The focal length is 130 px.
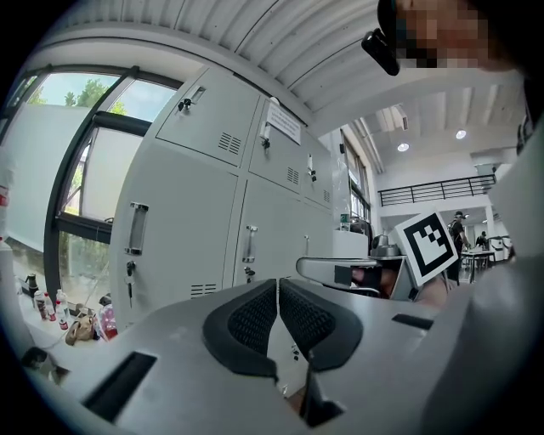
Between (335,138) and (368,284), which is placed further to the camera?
(335,138)

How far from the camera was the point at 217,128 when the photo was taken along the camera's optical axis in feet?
1.113

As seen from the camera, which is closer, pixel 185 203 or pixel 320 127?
pixel 185 203

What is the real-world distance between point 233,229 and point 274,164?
0.297m

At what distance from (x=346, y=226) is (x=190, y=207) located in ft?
2.802

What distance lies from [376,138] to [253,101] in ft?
19.238

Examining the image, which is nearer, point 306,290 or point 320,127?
point 306,290

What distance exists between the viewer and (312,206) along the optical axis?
2.009 feet

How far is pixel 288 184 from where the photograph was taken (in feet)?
1.705

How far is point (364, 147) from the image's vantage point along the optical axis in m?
4.112

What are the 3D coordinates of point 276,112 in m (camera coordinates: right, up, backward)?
(0.010, 0.501, -0.516)

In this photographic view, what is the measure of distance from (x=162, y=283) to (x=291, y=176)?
0.558 m

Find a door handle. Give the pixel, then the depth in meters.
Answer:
(248, 244), 0.381 meters

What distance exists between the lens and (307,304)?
68 millimetres

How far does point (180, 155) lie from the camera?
0.882 ft

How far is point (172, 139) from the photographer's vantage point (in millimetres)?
257

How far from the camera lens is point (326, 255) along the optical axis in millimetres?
668

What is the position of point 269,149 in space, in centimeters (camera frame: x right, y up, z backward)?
(-1.8, 26.4, -47.0)
